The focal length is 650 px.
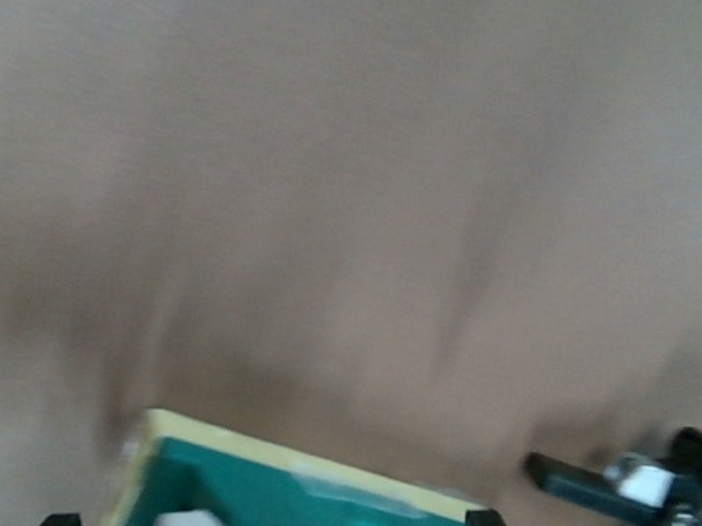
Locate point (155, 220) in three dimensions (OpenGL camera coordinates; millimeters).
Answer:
(-48, 10, -159)

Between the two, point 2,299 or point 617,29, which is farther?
point 617,29

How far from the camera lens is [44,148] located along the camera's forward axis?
0.146 metres

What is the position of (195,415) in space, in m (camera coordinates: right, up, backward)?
(-0.043, -0.042, -0.174)

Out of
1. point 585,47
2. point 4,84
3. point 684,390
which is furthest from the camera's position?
point 684,390

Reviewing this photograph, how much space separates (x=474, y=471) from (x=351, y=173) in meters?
0.109

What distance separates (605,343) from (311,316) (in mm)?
106

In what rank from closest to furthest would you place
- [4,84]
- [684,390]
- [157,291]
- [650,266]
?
[4,84] → [157,291] → [650,266] → [684,390]

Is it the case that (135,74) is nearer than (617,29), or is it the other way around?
(135,74)

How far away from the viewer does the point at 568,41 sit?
0.190 m

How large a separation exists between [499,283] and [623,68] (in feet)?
0.241

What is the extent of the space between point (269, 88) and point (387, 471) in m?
0.120

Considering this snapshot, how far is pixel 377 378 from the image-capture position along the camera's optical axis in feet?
0.632

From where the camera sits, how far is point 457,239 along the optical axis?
7.54 inches

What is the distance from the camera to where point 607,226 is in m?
0.210

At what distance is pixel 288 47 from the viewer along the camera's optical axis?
0.530 ft

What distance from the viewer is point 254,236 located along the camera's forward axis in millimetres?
169

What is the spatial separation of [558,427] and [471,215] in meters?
0.085

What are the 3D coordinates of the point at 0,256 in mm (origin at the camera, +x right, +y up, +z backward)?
(-82, 2, -148)

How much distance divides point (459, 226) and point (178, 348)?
0.283 feet

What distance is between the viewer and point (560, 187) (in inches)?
7.88

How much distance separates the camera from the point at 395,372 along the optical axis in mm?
194

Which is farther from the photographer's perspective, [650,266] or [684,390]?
[684,390]
